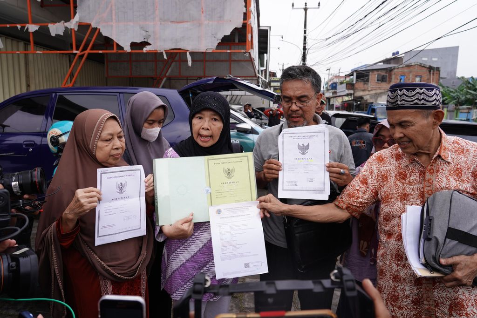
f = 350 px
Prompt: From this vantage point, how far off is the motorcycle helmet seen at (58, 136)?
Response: It's 2.08 m away.

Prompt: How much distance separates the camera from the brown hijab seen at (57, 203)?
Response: Looks like 1.35 m.

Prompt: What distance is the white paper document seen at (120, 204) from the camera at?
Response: The depth is 1.35 m.

